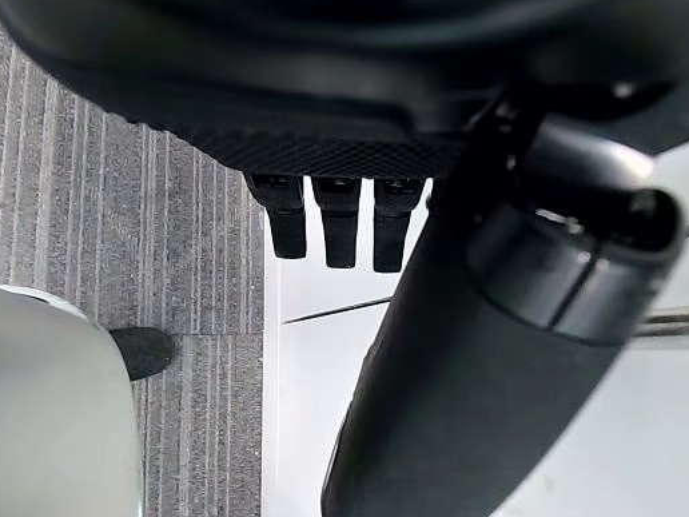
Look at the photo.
I'd like the distance from the camera to the spot at pixel (350, 167). (Unit: meters)
0.087 metres
checking depth order, the spot at pixel (661, 456) or the spot at pixel (251, 311) nearer the camera?
the spot at pixel (661, 456)
How much distance lies between the spot at pixel (258, 245) and the spot at pixel (194, 78), point to point? (Unit: meters)
0.600 metres
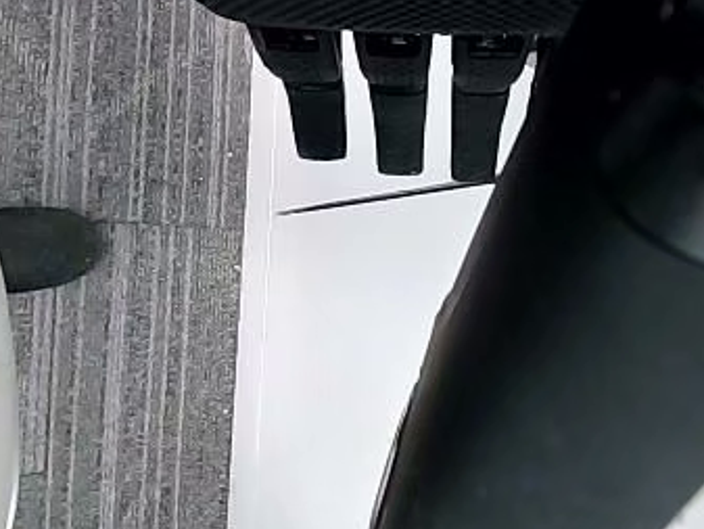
I'd like the distance from the camera to the spot at pixel (101, 118). (Unit: meters)
0.587 metres
checking depth order, the spot at pixel (220, 440) or the spot at pixel (437, 410) nearer the camera?
the spot at pixel (437, 410)
How much distance lies between the spot at pixel (90, 180) and the spot at pixel (174, 270), point to point? (Unit: meters)
0.106 metres
